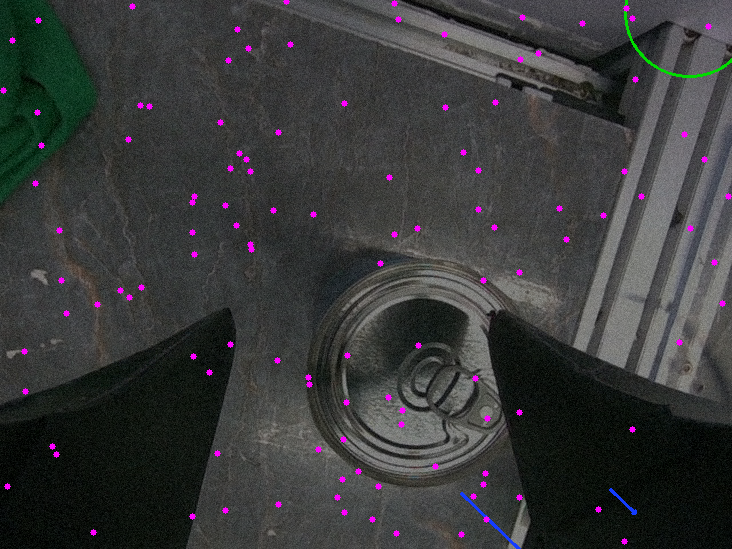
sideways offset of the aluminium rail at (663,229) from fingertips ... Right by 7.6 inches
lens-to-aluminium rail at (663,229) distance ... 11.2 inches
